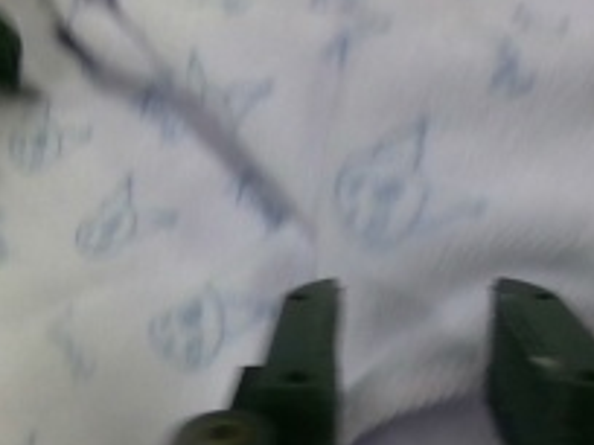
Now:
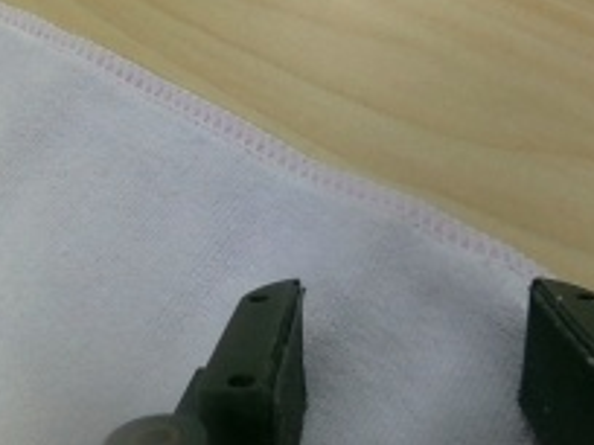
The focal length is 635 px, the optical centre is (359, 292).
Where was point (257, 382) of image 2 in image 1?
on the gripper
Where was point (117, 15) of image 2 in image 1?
out of view
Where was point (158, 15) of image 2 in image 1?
out of view
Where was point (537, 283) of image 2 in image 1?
on the gripper
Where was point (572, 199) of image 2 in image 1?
out of view
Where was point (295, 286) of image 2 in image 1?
on the gripper
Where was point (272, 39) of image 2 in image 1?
out of view
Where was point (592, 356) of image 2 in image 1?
on the gripper
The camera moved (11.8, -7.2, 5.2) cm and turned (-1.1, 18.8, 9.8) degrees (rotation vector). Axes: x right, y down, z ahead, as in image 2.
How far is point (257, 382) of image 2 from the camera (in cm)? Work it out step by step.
Same point in image 1: it moves with the camera, so can't triangulate
Depth by eye ≈ 7.2 cm
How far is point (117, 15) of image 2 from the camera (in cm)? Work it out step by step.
Same point in image 1: out of view, so can't triangulate
Depth by eye ≈ 15.8 cm
